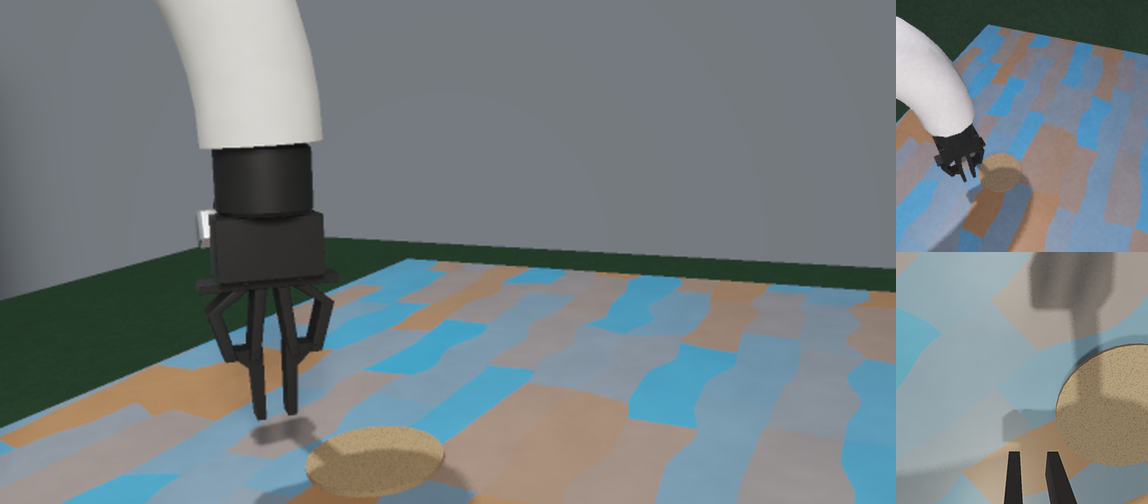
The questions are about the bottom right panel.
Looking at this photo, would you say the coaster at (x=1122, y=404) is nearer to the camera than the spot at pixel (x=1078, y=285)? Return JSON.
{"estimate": false}
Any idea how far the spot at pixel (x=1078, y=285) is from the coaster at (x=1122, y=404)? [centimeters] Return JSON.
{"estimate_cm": 9}
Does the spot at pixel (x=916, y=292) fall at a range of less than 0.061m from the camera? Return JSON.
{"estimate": false}
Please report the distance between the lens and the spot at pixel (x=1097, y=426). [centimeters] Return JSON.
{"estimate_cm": 18}
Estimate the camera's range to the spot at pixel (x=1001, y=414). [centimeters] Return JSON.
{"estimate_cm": 18}
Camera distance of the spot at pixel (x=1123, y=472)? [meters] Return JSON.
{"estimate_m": 0.20}
